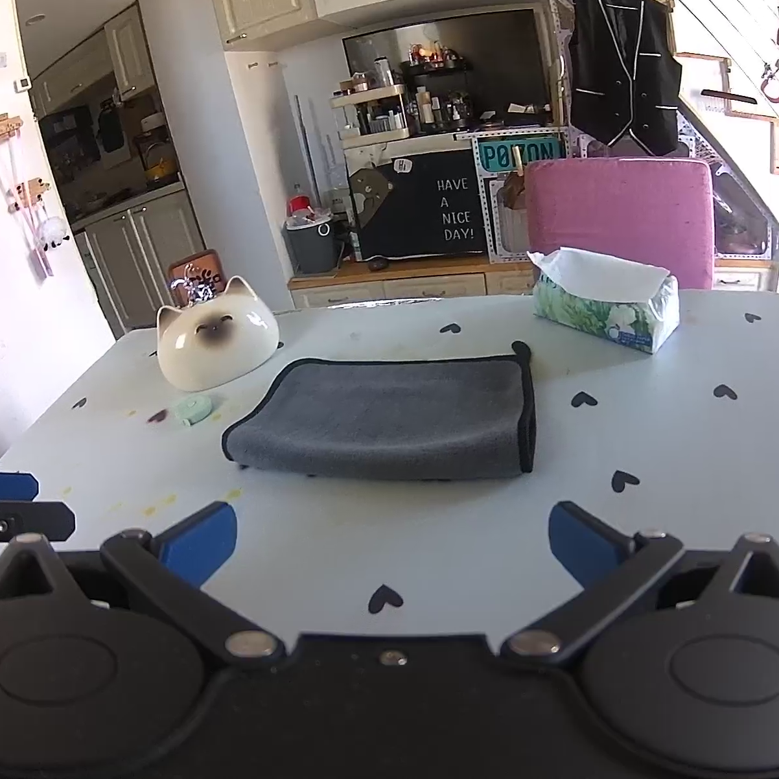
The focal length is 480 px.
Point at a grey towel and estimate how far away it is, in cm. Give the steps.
Location: (380, 420)
Edge pixels: (225, 432), (533, 407)
Size in the image = sqrt((533 - 225)**2 + (432 - 407)**2) = 309 px
True size ~ 29.7 cm
Depth = focal length * true size / size in the image = 480 * 29.7 / 309 = 46.1 cm
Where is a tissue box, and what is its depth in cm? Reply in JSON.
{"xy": [618, 300], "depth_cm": 46.8}
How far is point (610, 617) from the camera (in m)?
0.059
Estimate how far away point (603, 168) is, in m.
1.496
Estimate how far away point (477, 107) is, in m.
1.968
